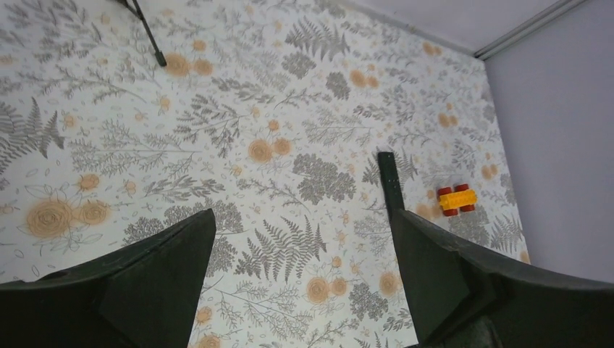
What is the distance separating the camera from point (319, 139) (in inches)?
22.23

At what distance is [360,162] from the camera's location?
0.599 metres

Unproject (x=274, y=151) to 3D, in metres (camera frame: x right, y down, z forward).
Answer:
(-0.057, -0.043, 0.515)

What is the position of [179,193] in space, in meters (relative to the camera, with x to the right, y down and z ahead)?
(-0.178, 0.022, 0.427)

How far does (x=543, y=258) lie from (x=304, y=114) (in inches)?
28.57

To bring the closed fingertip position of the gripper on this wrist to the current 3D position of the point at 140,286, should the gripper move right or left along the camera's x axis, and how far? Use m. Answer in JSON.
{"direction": "left", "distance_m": 0.043}

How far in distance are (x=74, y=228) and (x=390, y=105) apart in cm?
59.7

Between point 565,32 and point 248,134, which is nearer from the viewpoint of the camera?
point 248,134

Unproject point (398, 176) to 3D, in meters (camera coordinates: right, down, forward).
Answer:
(0.181, -0.002, 0.628)

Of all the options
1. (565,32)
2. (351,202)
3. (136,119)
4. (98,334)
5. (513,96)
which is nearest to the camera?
(98,334)

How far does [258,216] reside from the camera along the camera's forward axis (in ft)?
1.554

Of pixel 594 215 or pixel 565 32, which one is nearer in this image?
pixel 594 215

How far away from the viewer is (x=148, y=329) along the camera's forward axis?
3.44 inches

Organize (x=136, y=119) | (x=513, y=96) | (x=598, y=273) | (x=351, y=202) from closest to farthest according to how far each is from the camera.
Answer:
(x=136, y=119) → (x=351, y=202) → (x=598, y=273) → (x=513, y=96)

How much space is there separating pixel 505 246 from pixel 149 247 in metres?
0.864

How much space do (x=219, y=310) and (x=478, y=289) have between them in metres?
0.405

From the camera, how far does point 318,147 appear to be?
0.560 metres

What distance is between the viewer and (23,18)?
1.280ft

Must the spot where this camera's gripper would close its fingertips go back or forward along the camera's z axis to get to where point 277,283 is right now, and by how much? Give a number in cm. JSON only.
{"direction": "forward", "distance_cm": 31.3}

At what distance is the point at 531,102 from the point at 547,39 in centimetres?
16.4

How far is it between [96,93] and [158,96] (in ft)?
0.244

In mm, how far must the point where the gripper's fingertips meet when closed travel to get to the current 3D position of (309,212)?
370

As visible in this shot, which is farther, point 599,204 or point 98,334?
point 599,204

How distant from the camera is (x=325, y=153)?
564mm

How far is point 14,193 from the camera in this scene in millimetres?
343

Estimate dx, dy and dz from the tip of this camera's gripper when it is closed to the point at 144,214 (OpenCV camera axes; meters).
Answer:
(-0.210, 0.030, 0.251)

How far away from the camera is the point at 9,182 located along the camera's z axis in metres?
0.344
